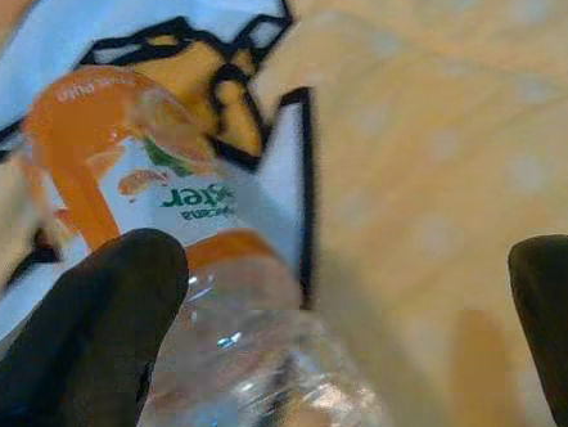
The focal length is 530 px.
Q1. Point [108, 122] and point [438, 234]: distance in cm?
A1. The Euclidean distance from point [108, 122] to point [438, 234] measures 9.3cm.

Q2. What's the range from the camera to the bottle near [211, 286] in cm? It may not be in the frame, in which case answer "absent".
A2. The depth at the bottle near [211, 286] is 11.8cm.

